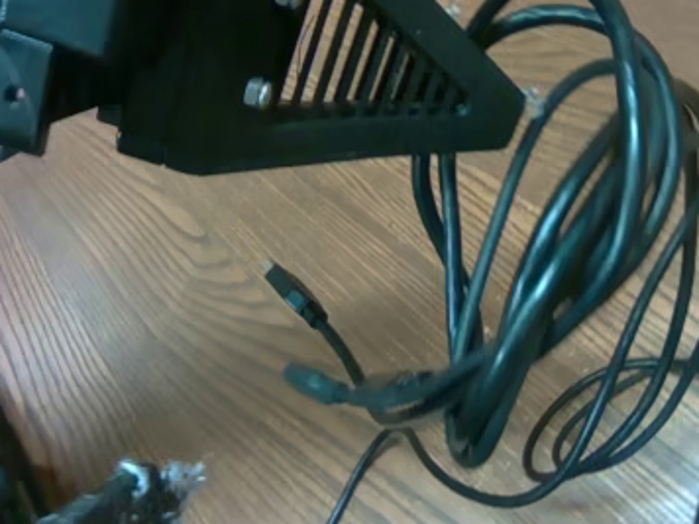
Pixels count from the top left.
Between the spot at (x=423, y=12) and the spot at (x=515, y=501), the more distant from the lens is the spot at (x=515, y=501).
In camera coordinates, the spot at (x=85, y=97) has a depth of twelve centimetres.
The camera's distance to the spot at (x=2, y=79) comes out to ten centimetres.
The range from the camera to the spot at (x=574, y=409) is thirty-three centimetres.
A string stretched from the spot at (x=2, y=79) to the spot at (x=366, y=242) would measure thirty-six centimetres.
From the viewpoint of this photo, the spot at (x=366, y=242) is forty-six centimetres away.
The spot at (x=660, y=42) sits forty-three centimetres from the camera.
